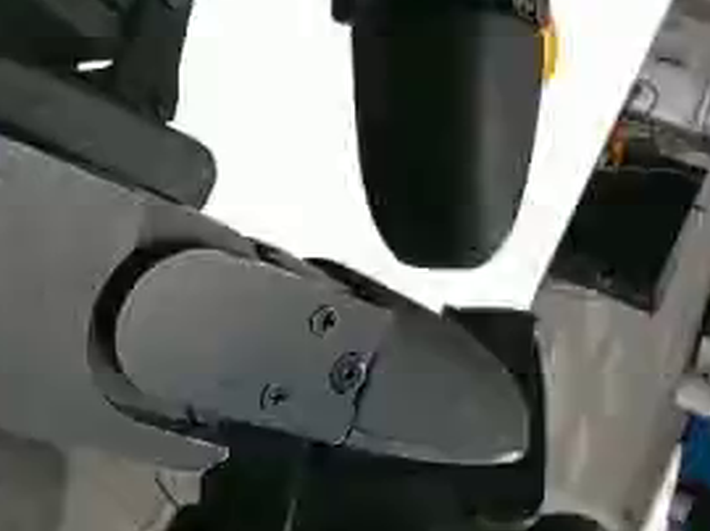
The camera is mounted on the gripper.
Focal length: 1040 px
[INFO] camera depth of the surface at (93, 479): 1499 mm.
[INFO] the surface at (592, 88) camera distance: 715 mm.
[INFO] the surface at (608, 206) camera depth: 2567 mm.
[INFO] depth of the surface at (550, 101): 633 mm.
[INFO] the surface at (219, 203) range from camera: 344 mm.
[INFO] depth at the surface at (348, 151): 415 mm.
